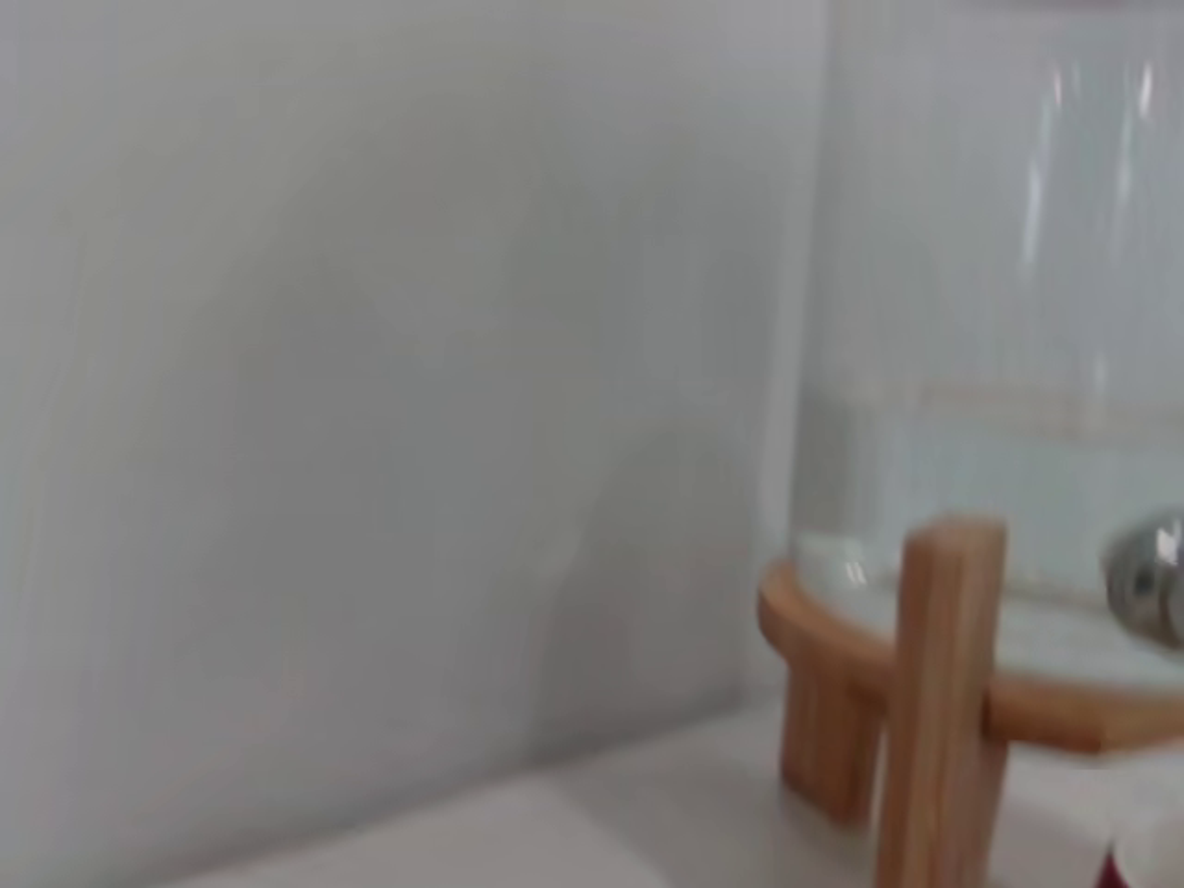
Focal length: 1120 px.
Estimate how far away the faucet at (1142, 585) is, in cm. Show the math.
True span ≈ 2.7 cm
Endpoints: (1142, 520), (1142, 637)
Span in the image = 637 - 520 = 117 px
Distance from the camera = focal length × true span / span in the image = 1120 × 2.7 / 117 = 25.8 cm
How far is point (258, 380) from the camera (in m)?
0.338
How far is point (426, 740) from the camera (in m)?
0.408
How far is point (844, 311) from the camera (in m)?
0.319
